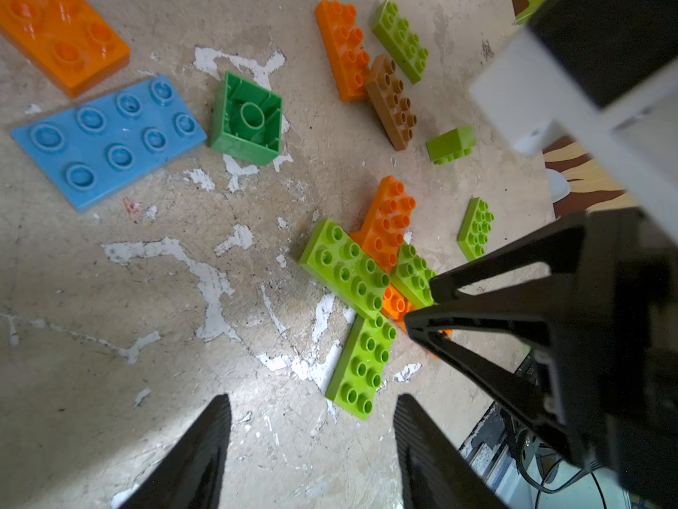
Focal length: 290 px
Lengthwise, the blue brick at (95, 147) comes in at around 6.3 centimetres.
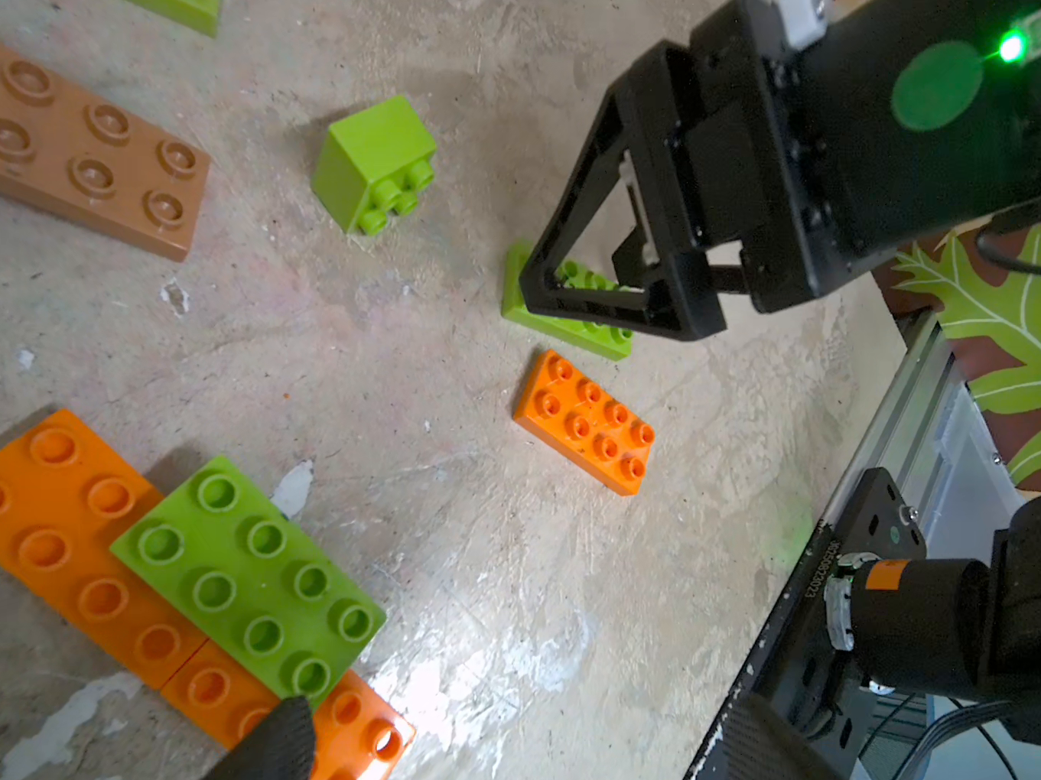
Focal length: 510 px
Lengthwise, the lime brick at (229, 560) comes in at around 6.3 centimetres.
